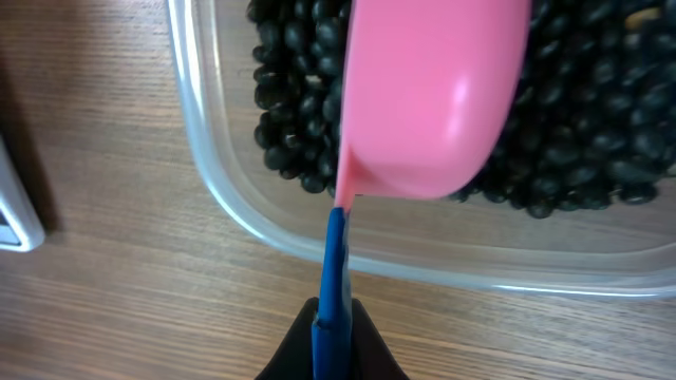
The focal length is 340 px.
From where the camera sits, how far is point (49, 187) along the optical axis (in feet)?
0.736

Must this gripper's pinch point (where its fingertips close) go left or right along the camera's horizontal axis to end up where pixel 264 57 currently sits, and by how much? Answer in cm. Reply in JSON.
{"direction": "left", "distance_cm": 2.5}

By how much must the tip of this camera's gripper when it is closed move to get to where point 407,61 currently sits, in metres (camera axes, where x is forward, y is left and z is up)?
(-0.005, -0.019, 0.069)

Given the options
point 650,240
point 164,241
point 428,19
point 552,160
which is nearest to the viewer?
point 428,19

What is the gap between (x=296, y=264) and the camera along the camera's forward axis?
0.207m

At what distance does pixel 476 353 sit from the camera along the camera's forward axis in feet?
0.671

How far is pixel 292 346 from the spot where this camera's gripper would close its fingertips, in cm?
3.1

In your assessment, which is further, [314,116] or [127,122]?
[127,122]

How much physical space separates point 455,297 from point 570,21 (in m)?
0.143

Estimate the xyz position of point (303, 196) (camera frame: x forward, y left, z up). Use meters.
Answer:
(0.187, 0.017, -0.004)

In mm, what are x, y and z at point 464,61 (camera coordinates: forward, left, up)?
(89, -34, 33)

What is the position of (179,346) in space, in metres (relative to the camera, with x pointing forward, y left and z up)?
(0.262, 0.120, -0.122)

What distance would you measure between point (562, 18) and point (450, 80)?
46 mm

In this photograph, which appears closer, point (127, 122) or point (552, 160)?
point (552, 160)

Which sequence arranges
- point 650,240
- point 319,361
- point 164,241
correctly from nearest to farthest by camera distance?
point 319,361
point 650,240
point 164,241

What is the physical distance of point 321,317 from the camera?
69 millimetres

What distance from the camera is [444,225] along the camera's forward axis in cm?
17.6

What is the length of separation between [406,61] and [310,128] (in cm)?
4.6

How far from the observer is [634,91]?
102 mm

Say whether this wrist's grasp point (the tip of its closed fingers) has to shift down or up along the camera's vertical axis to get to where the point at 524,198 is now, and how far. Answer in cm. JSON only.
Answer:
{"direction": "up", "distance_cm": 3.1}

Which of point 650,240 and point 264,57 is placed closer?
point 264,57

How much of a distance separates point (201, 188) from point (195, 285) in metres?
0.075

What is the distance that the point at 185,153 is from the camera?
19.2 cm

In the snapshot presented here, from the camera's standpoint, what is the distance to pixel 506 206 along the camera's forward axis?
166 mm

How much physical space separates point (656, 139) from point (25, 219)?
32.0cm

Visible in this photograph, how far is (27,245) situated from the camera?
0.226 meters

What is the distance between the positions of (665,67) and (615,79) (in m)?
0.011
